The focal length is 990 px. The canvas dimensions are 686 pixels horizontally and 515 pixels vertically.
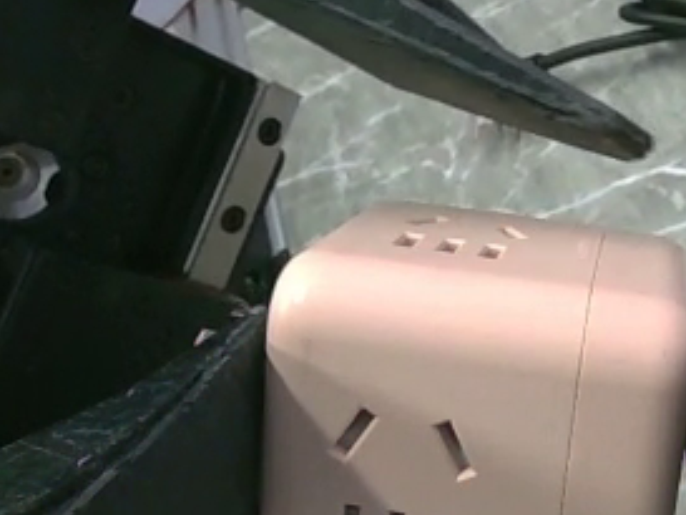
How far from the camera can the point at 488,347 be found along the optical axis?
0.125m

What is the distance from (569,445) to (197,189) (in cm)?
11.4

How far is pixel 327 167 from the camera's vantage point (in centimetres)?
58.6

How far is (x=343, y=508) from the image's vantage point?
0.136m

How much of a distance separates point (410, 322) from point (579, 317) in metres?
0.022

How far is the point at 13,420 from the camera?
7.53 inches

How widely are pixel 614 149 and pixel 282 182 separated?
0.469 metres

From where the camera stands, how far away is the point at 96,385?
0.198 m

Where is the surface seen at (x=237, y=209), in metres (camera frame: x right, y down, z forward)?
(-0.022, -0.010, 0.215)

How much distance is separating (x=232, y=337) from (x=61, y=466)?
0.142 ft

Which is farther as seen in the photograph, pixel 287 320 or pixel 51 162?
pixel 51 162

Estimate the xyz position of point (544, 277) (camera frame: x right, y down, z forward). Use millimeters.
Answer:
(27, 3, 132)

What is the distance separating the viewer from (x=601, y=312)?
0.124 meters

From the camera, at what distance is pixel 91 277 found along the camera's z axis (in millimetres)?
193

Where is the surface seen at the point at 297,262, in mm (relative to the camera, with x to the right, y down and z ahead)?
(-6, 1, 138)

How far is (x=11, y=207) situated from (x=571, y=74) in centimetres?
32.6

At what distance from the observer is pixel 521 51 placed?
0.493m

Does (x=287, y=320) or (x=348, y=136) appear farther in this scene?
(x=348, y=136)

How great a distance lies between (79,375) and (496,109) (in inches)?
3.66

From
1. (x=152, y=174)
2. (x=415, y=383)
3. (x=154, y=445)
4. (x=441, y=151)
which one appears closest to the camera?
(x=154, y=445)

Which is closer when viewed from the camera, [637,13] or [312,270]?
[312,270]

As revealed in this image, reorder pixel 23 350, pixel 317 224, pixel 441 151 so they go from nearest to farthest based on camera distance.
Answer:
pixel 23 350 → pixel 441 151 → pixel 317 224

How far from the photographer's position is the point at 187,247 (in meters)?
0.213
